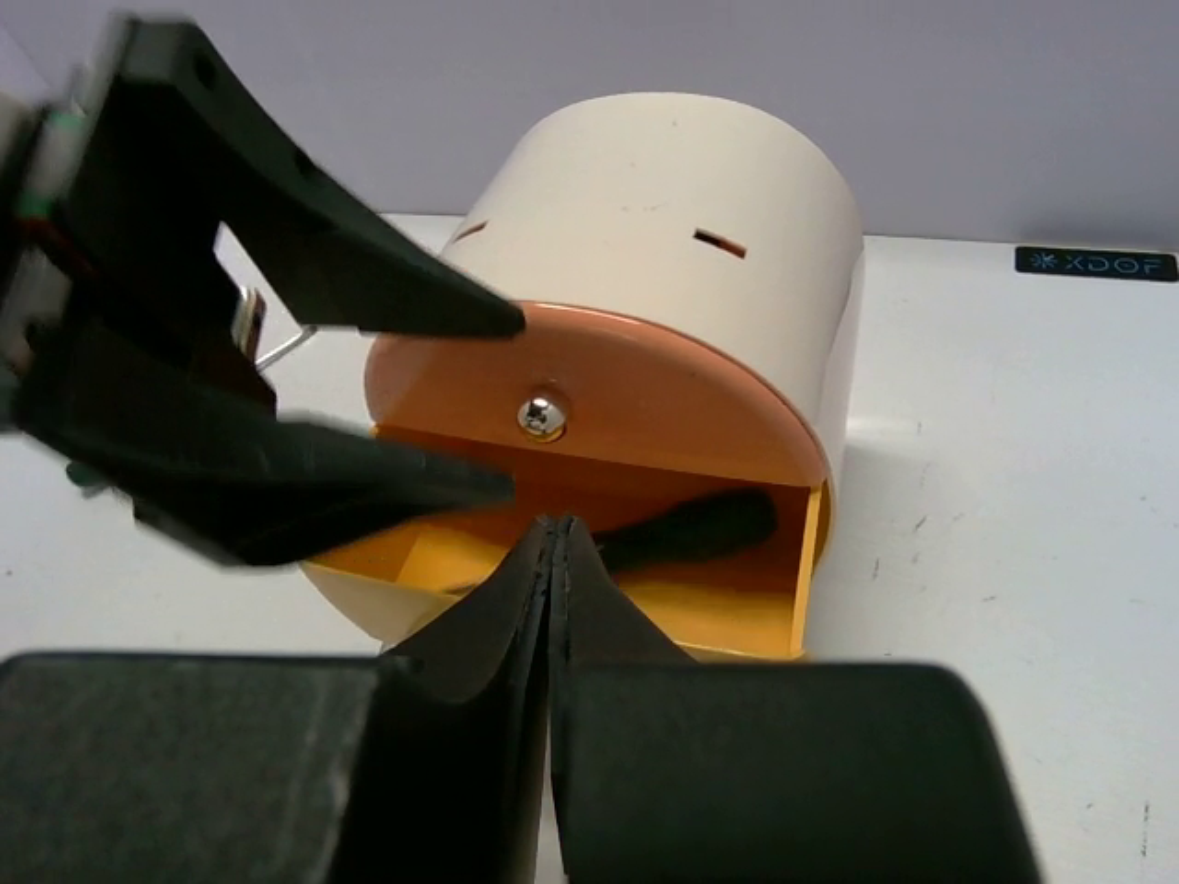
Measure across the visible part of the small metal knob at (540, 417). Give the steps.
Physical size ~ 1.9 cm
Endpoints: (525, 402), (559, 436)
Size in pixels = sqrt((559 - 525)**2 + (436 - 402)**2) = 48 px
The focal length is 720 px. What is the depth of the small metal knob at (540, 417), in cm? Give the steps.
Distance = focal length * physical size / size in pixels = 720 * 1.9 / 48 = 28.5 cm
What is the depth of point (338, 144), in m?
0.76
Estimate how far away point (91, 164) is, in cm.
14.7
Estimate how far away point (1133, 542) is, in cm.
42.5
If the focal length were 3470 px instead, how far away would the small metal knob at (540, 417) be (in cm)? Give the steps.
Distance = focal length * physical size / size in pixels = 3470 * 1.9 / 48 = 137.4 cm
